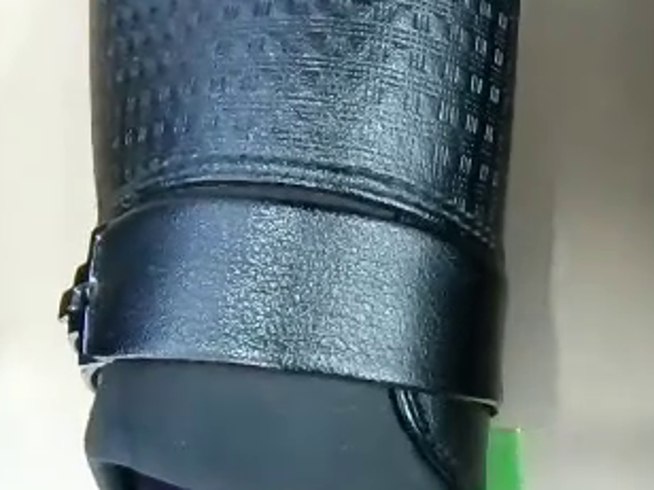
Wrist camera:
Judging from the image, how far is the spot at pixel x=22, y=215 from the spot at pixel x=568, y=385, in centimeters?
roughly 16.1 cm

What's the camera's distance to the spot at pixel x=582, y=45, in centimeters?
roughly 15.6 cm

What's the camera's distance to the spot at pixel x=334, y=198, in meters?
roughly 0.108 m

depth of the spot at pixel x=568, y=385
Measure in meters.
roughly 0.196 m

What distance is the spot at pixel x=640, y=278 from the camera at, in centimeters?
roughly 17.7 cm

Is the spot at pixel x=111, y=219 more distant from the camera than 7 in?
no

